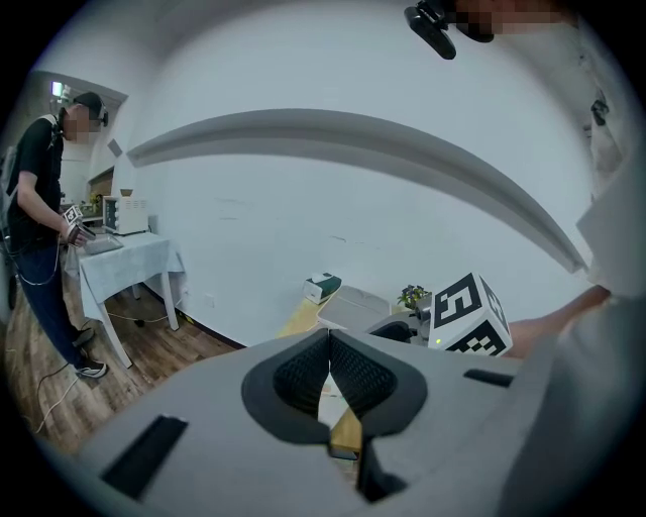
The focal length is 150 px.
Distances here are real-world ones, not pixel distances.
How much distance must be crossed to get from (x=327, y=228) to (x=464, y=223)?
0.69 metres

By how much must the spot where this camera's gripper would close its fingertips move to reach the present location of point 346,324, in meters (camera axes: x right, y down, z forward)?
(0.048, 0.119, 0.253)

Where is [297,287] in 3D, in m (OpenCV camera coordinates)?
(-0.142, 0.162, 0.779)

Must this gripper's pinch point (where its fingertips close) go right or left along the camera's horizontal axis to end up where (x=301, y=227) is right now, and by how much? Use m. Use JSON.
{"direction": "left", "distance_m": 0.118}

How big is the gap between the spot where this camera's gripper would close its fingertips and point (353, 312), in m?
0.34

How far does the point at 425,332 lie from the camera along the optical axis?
14.6 cm

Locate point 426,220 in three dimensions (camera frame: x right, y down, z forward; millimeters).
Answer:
(470, -165, 618)

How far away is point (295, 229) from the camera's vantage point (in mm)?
716

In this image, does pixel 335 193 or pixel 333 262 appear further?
pixel 333 262

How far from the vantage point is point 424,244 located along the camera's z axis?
2.107 ft

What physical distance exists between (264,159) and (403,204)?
700 mm

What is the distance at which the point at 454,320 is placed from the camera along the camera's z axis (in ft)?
0.35

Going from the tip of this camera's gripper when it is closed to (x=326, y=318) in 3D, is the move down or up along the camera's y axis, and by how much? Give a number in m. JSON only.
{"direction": "down", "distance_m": 0.105}

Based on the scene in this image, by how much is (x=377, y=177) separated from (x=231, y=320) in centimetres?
122.1

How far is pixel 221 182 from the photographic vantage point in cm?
71.7

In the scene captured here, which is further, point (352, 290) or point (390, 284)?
point (390, 284)

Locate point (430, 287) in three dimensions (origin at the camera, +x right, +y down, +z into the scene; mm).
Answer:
(541, 159, 679)

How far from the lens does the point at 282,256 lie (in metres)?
0.76

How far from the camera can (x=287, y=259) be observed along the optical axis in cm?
75.4

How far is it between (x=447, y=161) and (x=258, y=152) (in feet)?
3.00

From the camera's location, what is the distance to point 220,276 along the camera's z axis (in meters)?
0.85

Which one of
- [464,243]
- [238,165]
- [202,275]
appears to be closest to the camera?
[464,243]

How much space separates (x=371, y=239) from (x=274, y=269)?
0.51m

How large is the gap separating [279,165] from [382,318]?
0.78 meters

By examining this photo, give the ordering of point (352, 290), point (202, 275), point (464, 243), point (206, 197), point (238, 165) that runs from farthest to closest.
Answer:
point (202, 275) → point (206, 197) → point (238, 165) → point (464, 243) → point (352, 290)

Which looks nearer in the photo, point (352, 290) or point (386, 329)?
point (386, 329)

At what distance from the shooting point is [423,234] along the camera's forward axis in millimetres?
633
